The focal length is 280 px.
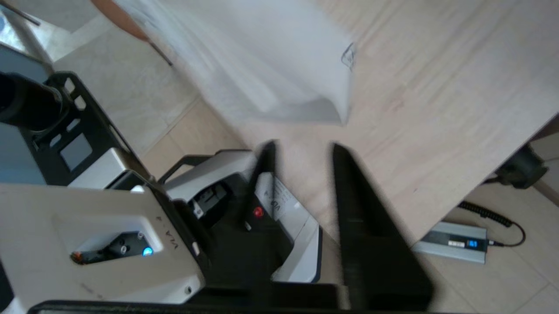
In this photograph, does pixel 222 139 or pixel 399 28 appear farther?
pixel 222 139

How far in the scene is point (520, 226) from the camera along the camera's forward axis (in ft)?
2.81

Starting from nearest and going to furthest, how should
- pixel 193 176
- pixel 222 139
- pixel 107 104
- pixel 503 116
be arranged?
1. pixel 503 116
2. pixel 193 176
3. pixel 222 139
4. pixel 107 104

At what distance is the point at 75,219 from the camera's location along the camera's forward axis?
30.5 cm

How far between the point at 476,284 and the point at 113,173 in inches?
41.05

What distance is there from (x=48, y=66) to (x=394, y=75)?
1.80m

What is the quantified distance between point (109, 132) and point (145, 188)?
0.13 meters

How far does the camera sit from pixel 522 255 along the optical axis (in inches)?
33.23

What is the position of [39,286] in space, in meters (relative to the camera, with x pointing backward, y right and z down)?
(-0.222, -0.191, 0.103)

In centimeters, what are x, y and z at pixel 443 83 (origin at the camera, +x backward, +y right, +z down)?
(-22.3, 13.0, -5.9)

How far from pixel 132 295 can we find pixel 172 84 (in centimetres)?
111.6

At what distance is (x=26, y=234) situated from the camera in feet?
0.79

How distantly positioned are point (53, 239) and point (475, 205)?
1061 millimetres

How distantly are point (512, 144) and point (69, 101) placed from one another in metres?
0.66

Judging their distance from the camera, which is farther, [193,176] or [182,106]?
[182,106]

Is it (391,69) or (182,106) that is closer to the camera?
(391,69)

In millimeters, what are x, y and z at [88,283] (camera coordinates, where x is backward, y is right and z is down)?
(-260, -179, 118)

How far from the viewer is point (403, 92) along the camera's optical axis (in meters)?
0.23

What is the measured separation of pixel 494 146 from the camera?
0.21 m

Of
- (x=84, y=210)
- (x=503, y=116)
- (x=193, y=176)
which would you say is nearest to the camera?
(x=503, y=116)

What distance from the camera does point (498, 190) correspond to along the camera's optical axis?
2.928ft

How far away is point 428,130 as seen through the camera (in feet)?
0.72

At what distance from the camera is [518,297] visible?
2.712ft
